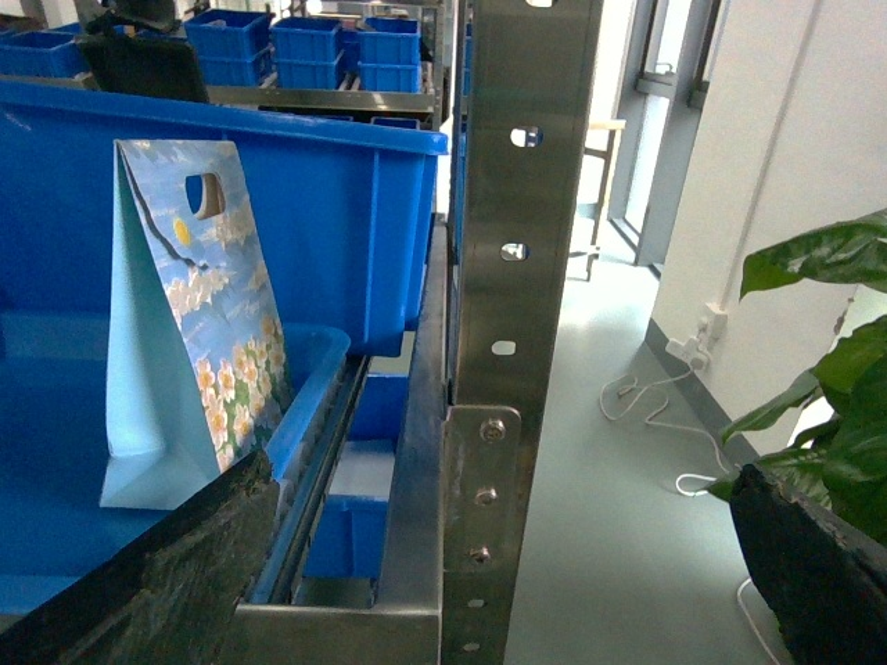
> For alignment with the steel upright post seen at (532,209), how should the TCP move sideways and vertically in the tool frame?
Right 22 millimeters, up 2 millimeters
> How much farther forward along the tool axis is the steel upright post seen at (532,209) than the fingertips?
Approximately 156 millimeters
